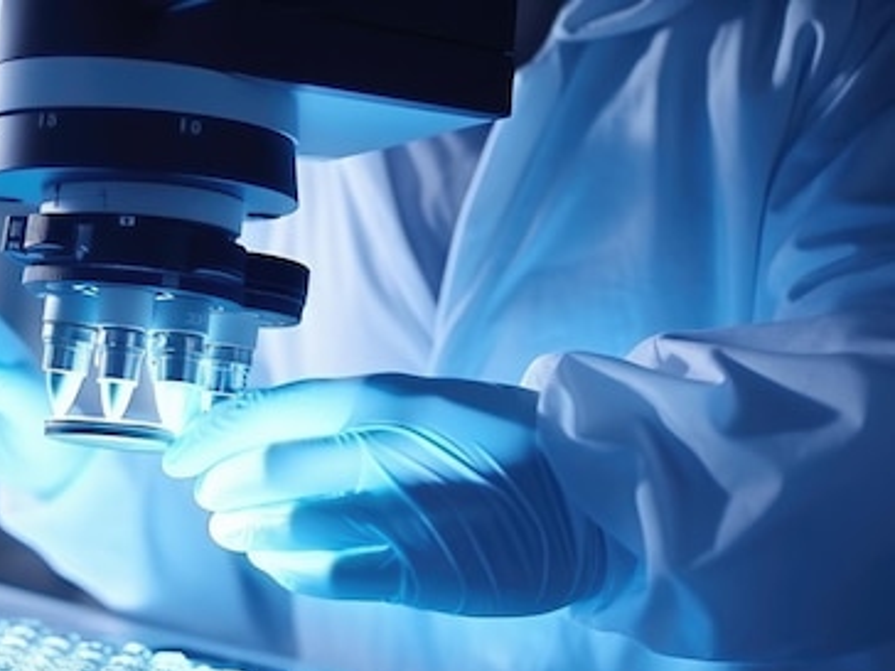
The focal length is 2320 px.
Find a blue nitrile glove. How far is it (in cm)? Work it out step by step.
Location: (394, 492)
Edges: (173, 448), (601, 541)
Size in the image = sqrt((601 - 173)**2 + (541 - 448)**2) = 438 px
Physical size ~ 16.4 cm
Distance = focal length * physical size / size in the image = 2320 * 16.4 / 438 = 86.9 cm
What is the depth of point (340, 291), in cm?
106.8
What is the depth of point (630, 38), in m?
0.98
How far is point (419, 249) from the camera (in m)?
1.05
